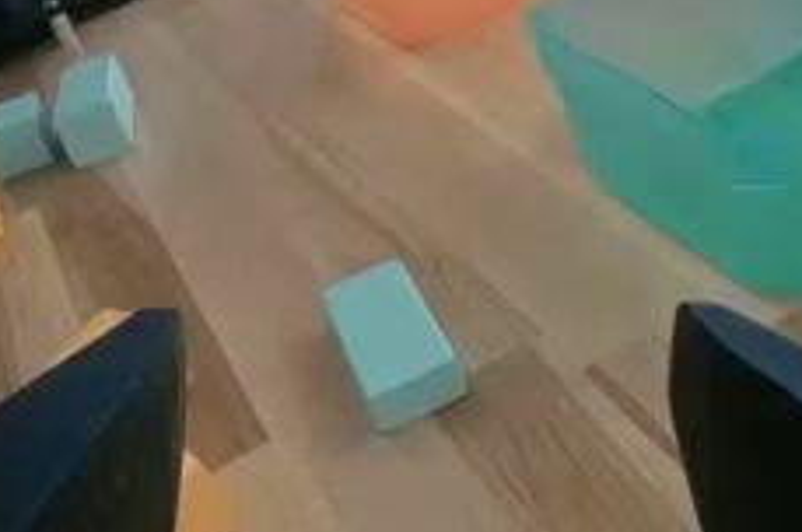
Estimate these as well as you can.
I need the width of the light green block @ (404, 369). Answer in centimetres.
2.8 centimeters.
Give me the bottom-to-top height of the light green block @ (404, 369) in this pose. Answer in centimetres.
1.6 centimeters.
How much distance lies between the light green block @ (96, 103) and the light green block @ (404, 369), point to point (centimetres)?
26.6 centimeters.
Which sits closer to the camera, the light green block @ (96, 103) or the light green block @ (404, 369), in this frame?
The light green block @ (404, 369).
